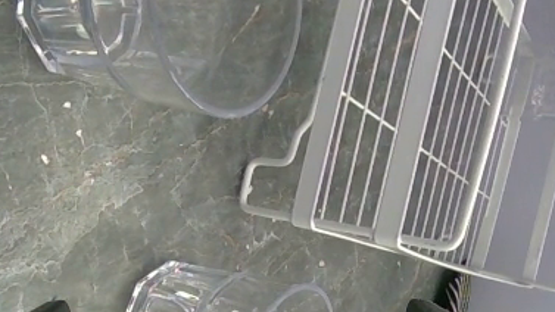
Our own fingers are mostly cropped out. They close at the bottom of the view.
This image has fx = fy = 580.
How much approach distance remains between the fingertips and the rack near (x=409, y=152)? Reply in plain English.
Only counting the approach direction, the rack near (x=409, y=152) is forward of the fingertip plane by 5.6 in.
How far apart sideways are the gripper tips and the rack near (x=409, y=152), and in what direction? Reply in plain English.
The lateral offset of the rack near (x=409, y=152) from the gripper fingertips is 3.5 in right.
